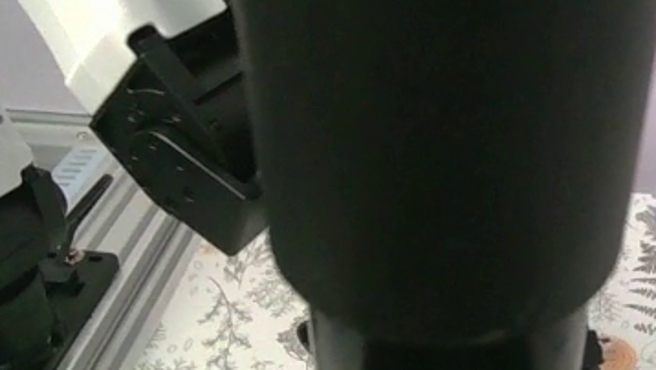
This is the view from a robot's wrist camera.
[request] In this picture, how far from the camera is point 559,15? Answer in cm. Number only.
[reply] 4.9
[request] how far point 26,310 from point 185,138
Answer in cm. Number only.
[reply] 30.4
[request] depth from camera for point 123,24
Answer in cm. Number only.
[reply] 28.9
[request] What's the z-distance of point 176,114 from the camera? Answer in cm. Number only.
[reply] 28.6
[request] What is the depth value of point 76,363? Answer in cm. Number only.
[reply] 57.7
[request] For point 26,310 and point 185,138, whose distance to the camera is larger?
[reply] point 26,310
